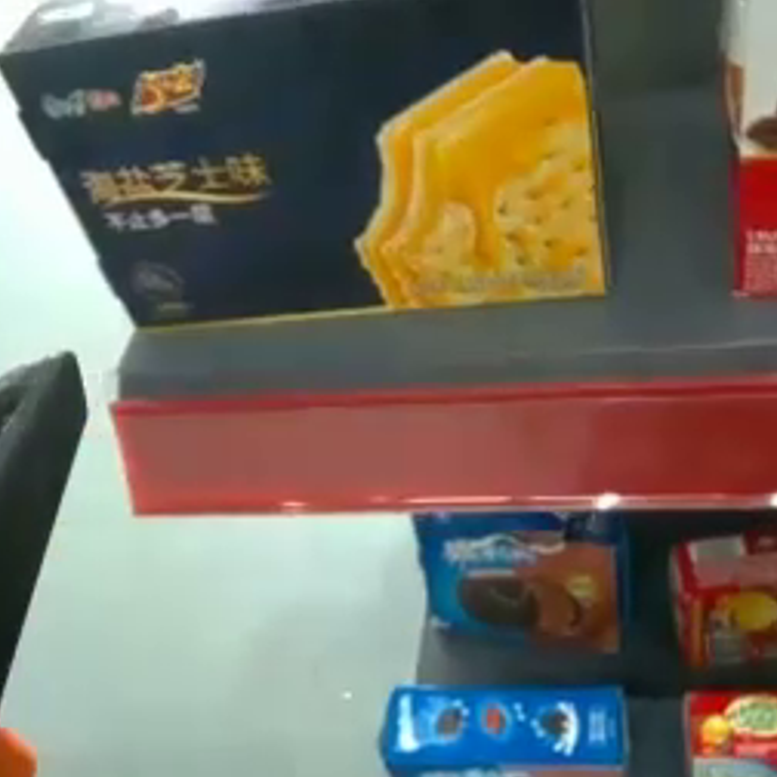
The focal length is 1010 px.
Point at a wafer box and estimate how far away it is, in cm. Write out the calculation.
Location: (316, 134)
Edges: (39, 147), (589, 102)
Span in pixels = √((589 − 39)² + (147 − 102)²) = 552 px
Physical span ≈ 15.8 cm
Distance = focal length × physical span / span in pixels = 1010 × 15.8 / 552 = 28.9 cm
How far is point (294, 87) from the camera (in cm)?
26.7
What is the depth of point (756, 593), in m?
0.607
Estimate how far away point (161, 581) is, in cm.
142.0
